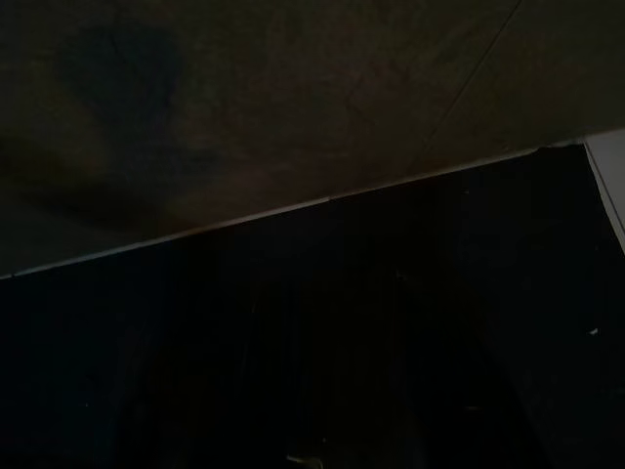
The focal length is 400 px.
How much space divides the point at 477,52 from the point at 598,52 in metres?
0.168

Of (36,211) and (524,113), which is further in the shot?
(524,113)

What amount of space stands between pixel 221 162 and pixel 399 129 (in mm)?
212

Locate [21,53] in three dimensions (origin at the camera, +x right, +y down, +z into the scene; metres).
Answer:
(-0.164, -0.099, 0.224)

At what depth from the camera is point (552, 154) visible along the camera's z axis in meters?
0.796

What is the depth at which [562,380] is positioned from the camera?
69.2cm

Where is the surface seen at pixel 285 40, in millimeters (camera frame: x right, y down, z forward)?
(-18, -126, 266)

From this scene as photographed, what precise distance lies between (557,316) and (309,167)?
55.2 cm

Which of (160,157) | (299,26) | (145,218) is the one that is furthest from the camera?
(145,218)

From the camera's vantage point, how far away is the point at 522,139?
663 mm

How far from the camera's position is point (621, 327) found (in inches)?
28.31

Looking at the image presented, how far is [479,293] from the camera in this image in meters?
0.727

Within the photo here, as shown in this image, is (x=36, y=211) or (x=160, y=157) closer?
(x=160, y=157)

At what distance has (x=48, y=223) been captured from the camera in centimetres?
48.6

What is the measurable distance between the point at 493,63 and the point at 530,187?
0.497 m

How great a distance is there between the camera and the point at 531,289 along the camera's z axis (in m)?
0.731

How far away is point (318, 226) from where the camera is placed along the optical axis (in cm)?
75.0

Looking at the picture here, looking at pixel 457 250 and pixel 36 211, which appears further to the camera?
pixel 457 250

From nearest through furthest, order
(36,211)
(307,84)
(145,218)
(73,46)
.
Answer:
(73,46) → (307,84) → (36,211) → (145,218)

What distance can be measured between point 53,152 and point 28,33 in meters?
0.141

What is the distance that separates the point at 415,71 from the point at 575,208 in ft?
2.002

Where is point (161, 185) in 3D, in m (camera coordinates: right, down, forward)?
(-0.173, -0.049, 0.453)

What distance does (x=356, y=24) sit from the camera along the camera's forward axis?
26.9cm
